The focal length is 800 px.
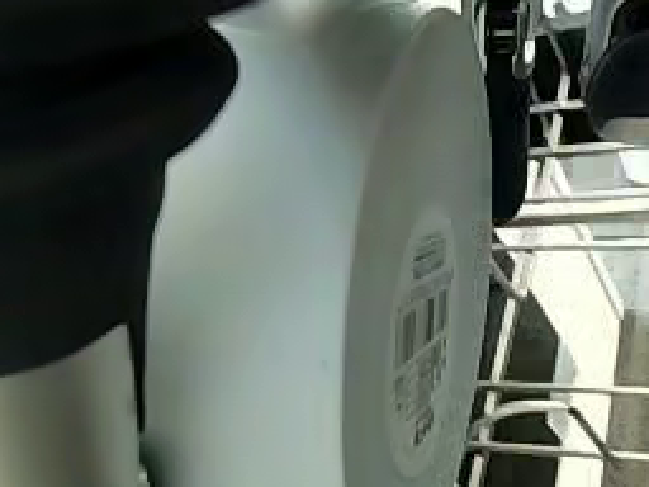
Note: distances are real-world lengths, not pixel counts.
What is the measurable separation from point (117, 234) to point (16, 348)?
0.011 m

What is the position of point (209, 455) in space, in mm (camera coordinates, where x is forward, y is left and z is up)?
(93, 12, -24)

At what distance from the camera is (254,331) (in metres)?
0.088

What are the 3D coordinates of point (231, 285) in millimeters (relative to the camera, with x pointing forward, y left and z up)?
(88, 10, -5)

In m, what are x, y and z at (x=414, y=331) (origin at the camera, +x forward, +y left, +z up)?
(0.107, -0.012, -0.012)

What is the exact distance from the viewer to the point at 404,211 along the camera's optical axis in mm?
100

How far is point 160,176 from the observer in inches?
2.51

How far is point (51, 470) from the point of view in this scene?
7.1 centimetres

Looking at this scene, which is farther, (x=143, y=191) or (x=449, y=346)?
(x=449, y=346)

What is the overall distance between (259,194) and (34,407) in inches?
1.27

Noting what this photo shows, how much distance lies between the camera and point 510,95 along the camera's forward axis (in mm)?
152

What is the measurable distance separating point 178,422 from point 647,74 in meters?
0.095

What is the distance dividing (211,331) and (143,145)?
35mm

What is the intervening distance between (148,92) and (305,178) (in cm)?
3.3

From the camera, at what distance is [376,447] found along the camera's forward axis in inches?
3.93

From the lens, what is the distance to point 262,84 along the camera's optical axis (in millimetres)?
92

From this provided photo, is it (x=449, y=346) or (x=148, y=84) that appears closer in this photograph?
(x=148, y=84)

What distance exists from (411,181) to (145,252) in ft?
0.140

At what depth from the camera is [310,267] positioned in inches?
3.42

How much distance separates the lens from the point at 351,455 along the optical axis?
0.302ft
